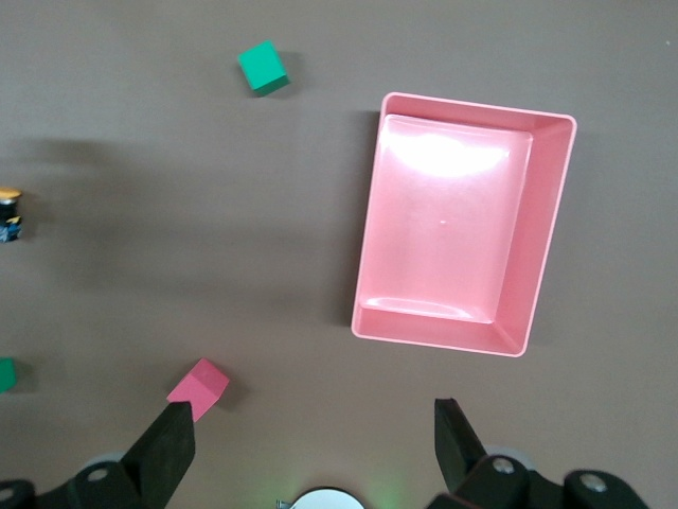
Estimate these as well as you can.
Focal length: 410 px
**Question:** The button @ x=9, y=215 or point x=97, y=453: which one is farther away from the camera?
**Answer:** point x=97, y=453

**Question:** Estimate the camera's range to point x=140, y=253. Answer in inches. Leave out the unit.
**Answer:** 25.8

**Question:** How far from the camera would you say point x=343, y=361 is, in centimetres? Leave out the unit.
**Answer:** 67.9

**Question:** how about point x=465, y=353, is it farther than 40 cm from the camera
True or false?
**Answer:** True

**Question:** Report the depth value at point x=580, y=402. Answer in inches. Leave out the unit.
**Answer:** 26.7

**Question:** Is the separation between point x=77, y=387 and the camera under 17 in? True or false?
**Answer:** False

